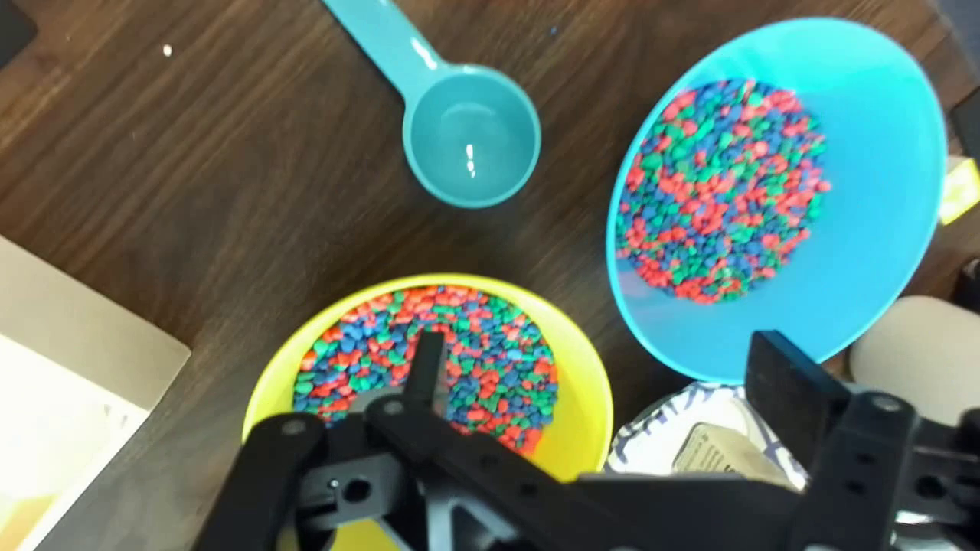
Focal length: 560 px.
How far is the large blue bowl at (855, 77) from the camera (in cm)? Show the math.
Physical span: about 17.3 cm
Edge pixels: (648, 349), (904, 51)
Span in the image = sqrt((904 - 648)^2 + (349 - 51)^2) = 393 px
Depth = focal length * physical span / span in the image = 560 * 17.3 / 393 = 24.7 cm
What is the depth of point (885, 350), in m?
0.35
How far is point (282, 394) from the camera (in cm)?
26.9
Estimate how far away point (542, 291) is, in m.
0.33
